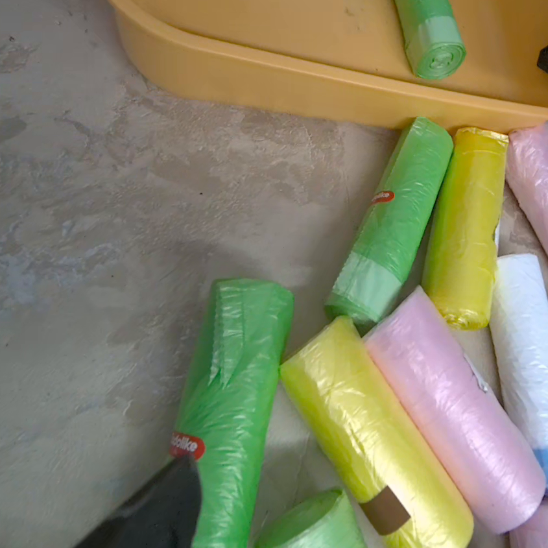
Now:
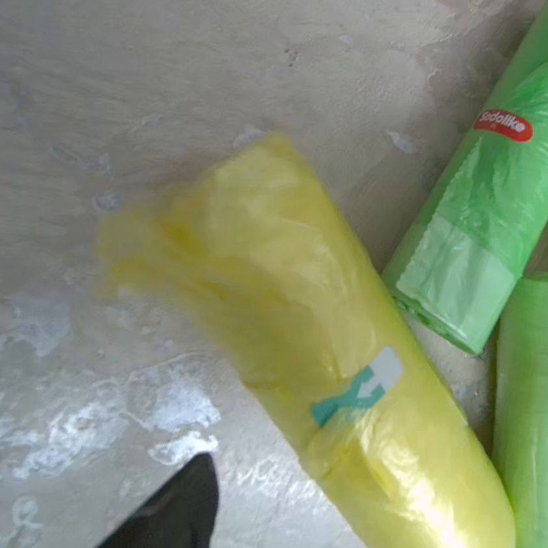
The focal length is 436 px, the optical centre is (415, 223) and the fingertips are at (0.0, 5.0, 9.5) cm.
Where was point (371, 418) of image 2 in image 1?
out of view
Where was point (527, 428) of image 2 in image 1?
out of view
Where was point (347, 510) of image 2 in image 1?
out of view
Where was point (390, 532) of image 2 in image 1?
out of view
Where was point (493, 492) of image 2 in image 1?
out of view
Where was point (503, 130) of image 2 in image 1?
[182, 453]
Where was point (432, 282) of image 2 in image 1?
out of view
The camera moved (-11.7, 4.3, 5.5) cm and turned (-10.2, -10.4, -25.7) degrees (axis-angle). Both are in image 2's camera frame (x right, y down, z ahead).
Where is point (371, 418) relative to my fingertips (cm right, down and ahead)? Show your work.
Same point in image 1: out of view, so can't triangulate
Depth ~ 12.6 cm
Right of the camera ~ -1.3 cm
Down from the camera ~ 5.3 cm
From the fingertips = (right, down, depth) - fingertips = (-1.3, 5.3, 12.6) - (0.0, 5.0, 9.5) = (-1.3, 0.3, 3.1) cm
Would closing now pinch that exact spot? no
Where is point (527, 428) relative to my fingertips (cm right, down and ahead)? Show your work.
Same point in image 1: out of view, so can't triangulate
Depth ~ 16.3 cm
Right of the camera ~ 4.2 cm
Down from the camera ~ 7.2 cm
From the fingertips = (right, down, depth) - fingertips = (4.2, 7.2, 16.3) - (0.0, 5.0, 9.5) = (4.2, 2.2, 6.8) cm
Would closing now pinch that exact spot? no
